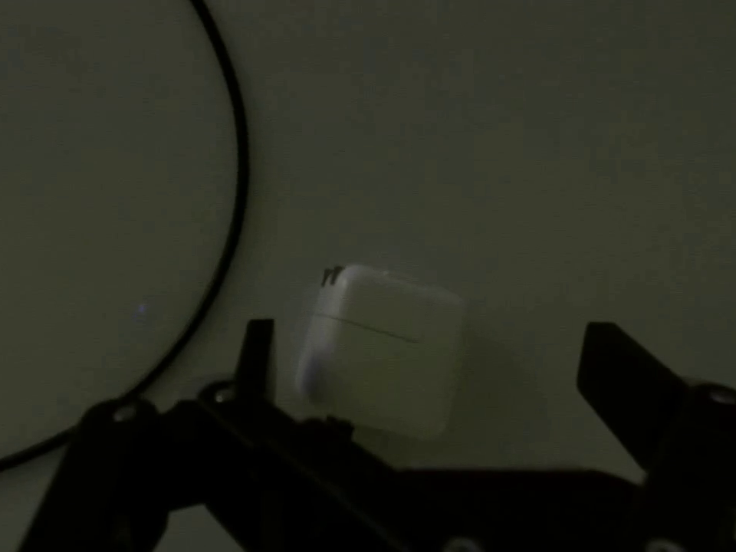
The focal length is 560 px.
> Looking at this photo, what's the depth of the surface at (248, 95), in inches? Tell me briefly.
The z-distance from the camera to the surface at (248, 95) is 7 inches.
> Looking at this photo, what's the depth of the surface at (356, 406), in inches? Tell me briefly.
The z-distance from the camera to the surface at (356, 406) is 6 inches.
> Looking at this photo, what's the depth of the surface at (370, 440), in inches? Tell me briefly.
The z-distance from the camera to the surface at (370, 440) is 8 inches.
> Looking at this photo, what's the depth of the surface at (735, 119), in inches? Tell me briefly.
The z-distance from the camera to the surface at (735, 119) is 10 inches.
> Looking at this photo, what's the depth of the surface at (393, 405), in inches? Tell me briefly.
The z-distance from the camera to the surface at (393, 405) is 6 inches.
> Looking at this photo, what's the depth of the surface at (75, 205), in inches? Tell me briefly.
The z-distance from the camera to the surface at (75, 205) is 7 inches.
